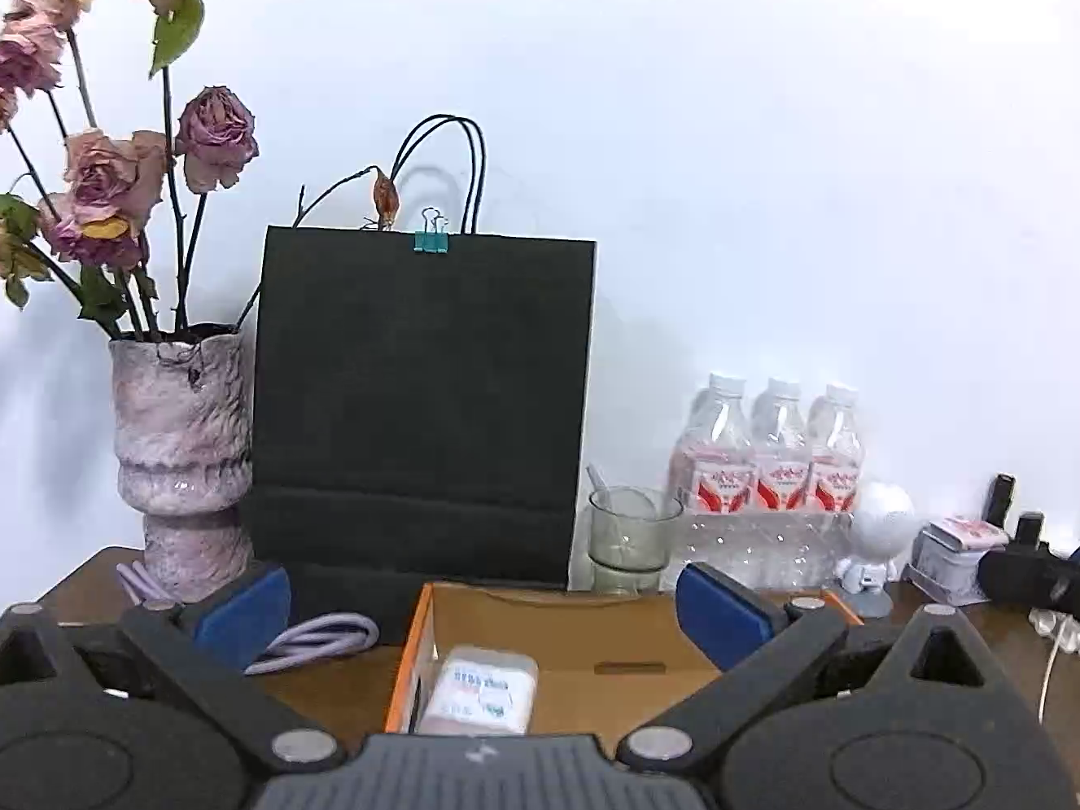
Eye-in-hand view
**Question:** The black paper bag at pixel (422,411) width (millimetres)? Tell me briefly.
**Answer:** Probably around 248 millimeters.

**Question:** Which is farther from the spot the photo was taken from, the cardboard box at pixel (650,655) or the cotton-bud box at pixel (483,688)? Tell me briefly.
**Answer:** It's the cardboard box.

